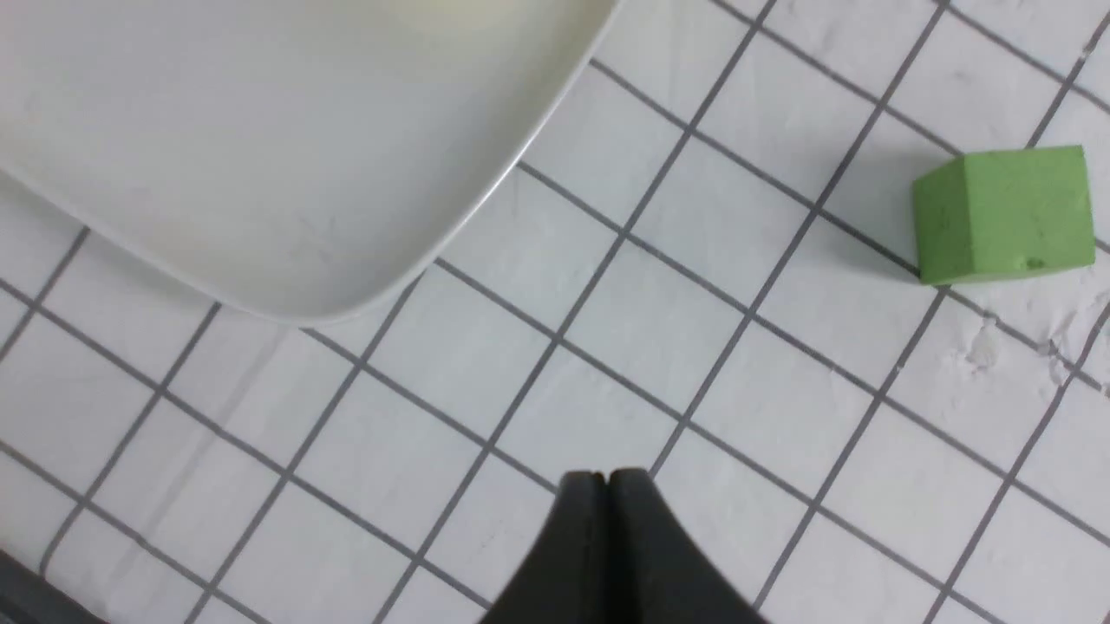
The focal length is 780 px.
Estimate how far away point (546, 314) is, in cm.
25.4
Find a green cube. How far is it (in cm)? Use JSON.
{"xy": [1003, 224], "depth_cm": 22.1}
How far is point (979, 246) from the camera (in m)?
0.22
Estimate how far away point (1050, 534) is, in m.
0.25
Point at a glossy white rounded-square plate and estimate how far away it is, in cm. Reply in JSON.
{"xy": [275, 139], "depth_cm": 24.7}
